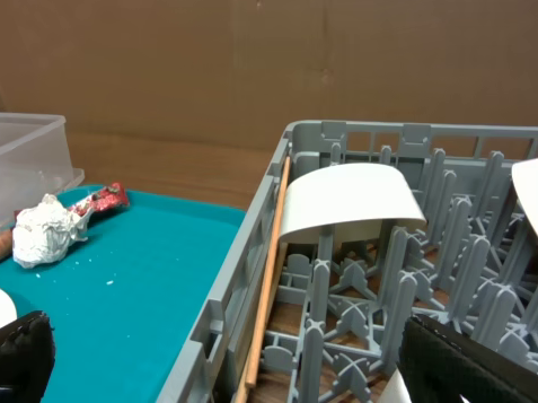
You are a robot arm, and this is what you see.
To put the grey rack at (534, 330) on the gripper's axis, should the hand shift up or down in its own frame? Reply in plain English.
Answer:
Move the gripper down.
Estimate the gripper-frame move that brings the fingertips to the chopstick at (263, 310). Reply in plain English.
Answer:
It's 2.7cm to the right, 11.6cm down and 13.9cm forward in the gripper's frame.
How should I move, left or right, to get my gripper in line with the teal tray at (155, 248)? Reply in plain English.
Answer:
Left, no doubt.
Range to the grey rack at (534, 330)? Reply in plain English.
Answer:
I'd estimate 26.8cm.
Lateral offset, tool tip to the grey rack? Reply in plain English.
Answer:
22.7cm to the right, roughly.
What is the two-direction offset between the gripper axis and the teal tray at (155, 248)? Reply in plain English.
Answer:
Go 8.2cm to the left and 15.3cm down.
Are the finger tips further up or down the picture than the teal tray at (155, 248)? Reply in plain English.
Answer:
The finger tips are further down in the picture.
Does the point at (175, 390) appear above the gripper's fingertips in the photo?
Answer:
No.
